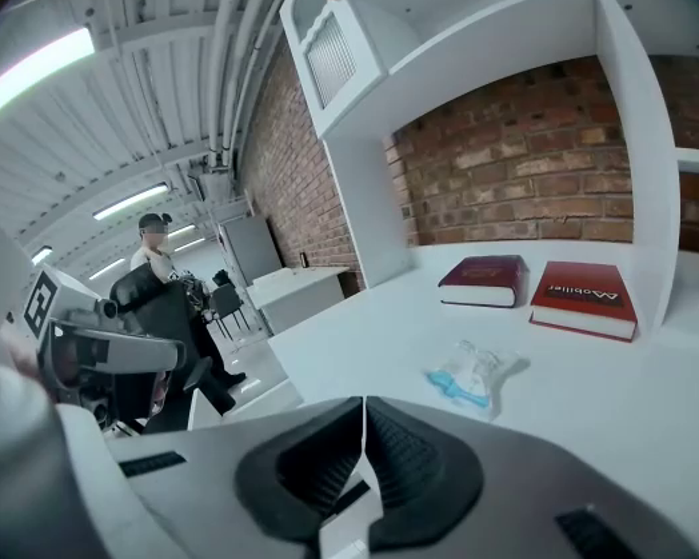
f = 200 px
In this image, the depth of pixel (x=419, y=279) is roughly 61.7 centimeters.
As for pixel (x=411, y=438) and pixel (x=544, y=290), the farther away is pixel (x=544, y=290).
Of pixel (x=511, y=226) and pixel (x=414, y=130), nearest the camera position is pixel (x=511, y=226).
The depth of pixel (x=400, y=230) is 74.0 centimeters.
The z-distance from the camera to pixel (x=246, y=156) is 242.8 centimeters.
